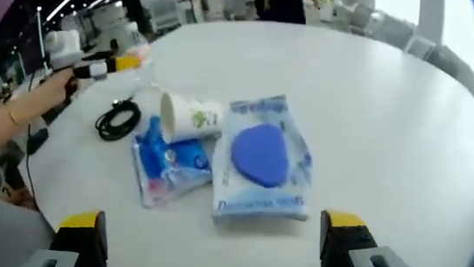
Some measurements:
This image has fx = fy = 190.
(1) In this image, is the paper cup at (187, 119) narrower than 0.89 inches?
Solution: No
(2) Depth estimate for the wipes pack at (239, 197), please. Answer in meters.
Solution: 0.19 meters
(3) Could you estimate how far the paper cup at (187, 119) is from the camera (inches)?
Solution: 9 inches
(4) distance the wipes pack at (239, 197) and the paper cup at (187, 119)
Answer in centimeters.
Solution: 12 centimeters
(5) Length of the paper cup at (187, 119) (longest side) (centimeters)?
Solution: 9 centimeters
